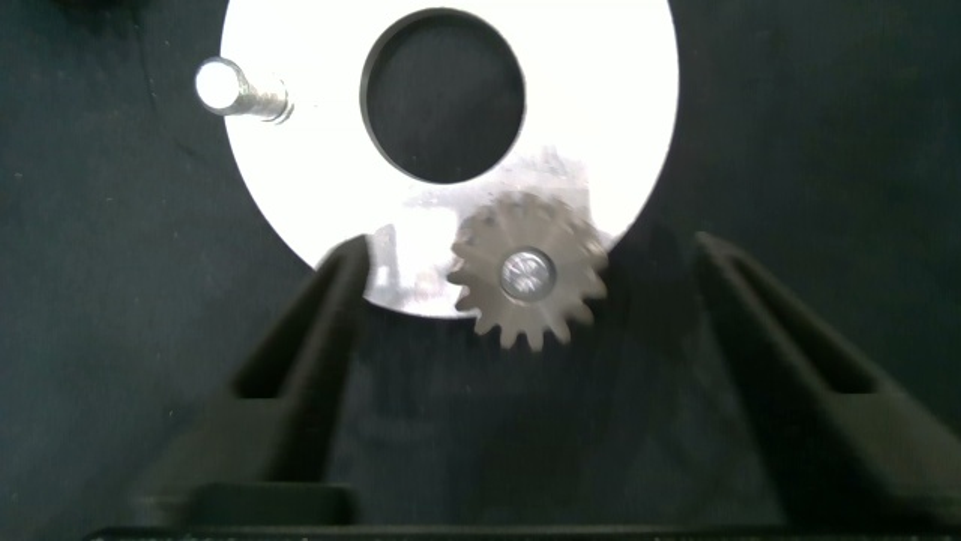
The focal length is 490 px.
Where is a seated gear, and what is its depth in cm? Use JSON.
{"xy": [527, 271], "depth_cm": 12.1}
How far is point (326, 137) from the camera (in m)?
0.153
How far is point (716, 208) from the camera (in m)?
0.155
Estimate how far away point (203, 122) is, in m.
0.161
